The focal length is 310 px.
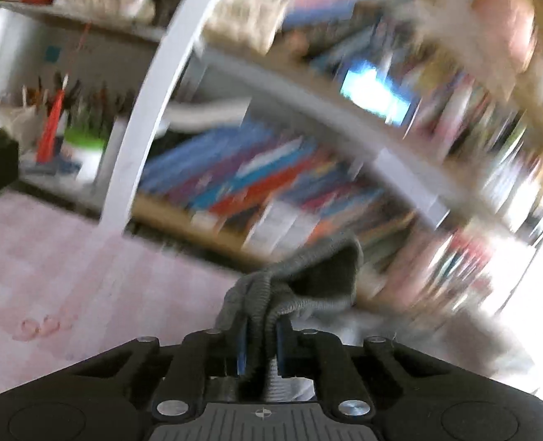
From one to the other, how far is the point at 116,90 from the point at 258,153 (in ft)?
1.208

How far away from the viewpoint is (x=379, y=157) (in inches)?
16.66

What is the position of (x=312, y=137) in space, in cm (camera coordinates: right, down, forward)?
(7.1, -14.3, 51.7)

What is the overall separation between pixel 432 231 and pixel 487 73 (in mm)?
345

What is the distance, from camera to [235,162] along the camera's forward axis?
507 mm

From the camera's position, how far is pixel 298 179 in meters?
0.532

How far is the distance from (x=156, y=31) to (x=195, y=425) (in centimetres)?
50.2

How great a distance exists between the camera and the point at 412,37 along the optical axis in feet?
1.533

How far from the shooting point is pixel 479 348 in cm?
48.3

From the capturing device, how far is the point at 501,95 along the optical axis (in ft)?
1.577

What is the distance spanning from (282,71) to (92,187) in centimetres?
36.3

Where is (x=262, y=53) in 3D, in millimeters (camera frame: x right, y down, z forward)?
(-11, -236, 393)

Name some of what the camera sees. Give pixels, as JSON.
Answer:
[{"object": "grey garment", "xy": [297, 288]}]

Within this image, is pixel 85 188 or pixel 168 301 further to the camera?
pixel 85 188

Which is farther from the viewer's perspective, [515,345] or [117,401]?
[515,345]

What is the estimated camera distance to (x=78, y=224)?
386mm

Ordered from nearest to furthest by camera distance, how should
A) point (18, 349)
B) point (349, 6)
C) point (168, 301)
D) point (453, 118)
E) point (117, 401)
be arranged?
point (117, 401) < point (18, 349) < point (168, 301) < point (349, 6) < point (453, 118)

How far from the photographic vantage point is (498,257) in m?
0.702
